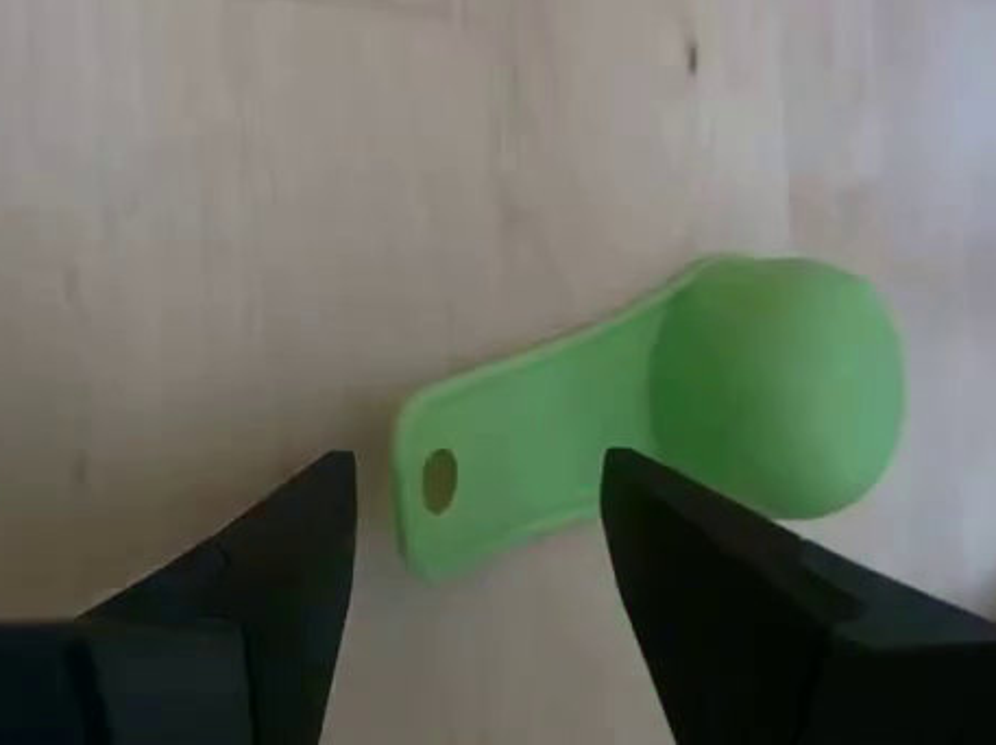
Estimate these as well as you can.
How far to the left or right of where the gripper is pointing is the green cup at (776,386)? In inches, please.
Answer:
2.2 inches to the right.
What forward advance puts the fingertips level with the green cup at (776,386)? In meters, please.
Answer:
It's 0.023 meters.
